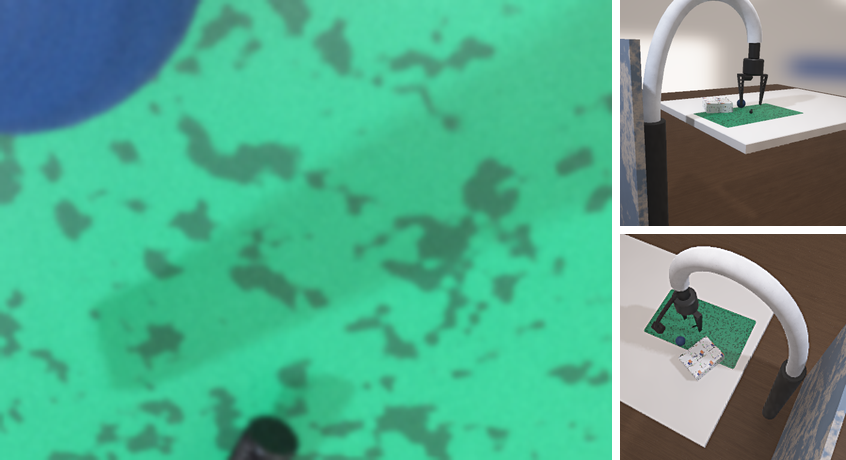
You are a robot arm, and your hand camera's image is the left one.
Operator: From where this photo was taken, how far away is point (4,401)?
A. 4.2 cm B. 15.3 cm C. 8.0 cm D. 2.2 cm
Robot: B
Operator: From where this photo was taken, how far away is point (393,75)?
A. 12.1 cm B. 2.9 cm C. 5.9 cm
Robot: A
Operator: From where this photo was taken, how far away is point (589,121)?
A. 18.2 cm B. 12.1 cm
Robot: B
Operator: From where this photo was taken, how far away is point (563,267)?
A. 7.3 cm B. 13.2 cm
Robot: B
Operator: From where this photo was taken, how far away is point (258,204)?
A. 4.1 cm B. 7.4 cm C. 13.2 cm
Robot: C
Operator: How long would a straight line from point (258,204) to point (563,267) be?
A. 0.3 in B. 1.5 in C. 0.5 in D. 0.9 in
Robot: B
